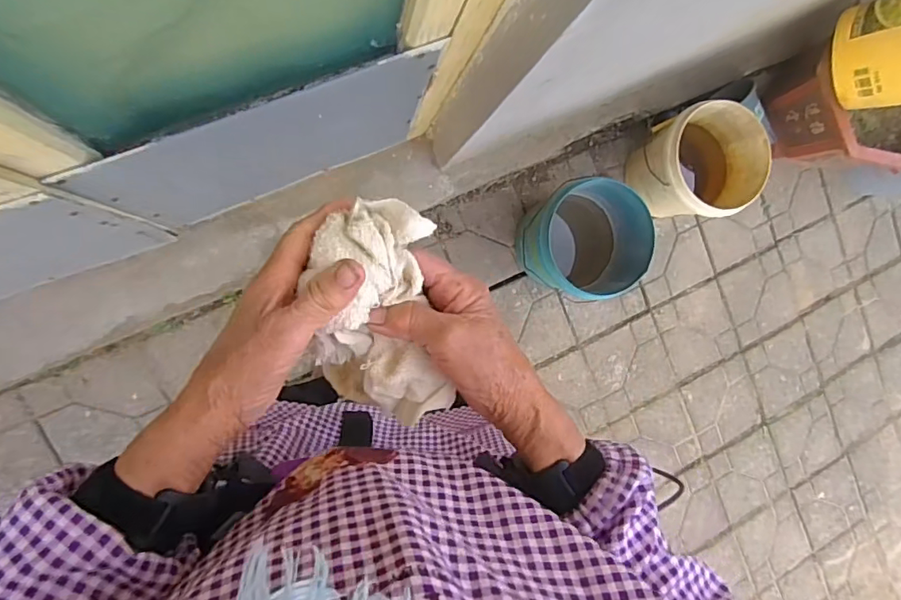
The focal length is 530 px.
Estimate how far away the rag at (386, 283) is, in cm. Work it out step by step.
Edge pixels: (376, 199), (403, 425)
Physical span ≈ 15.4 cm
Span in pixels = sqrt((403 - 376)^2 + (425 - 199)^2) = 228 px
Distance = focal length * physical span / span in pixels = 530 * 15.4 / 228 = 35.8 cm
